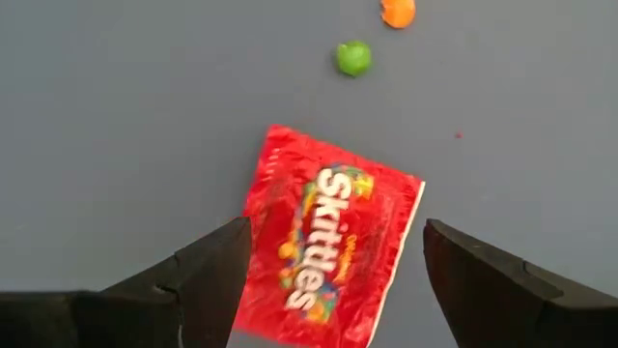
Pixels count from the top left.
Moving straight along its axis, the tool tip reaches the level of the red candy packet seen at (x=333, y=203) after 1.8 centimetres.
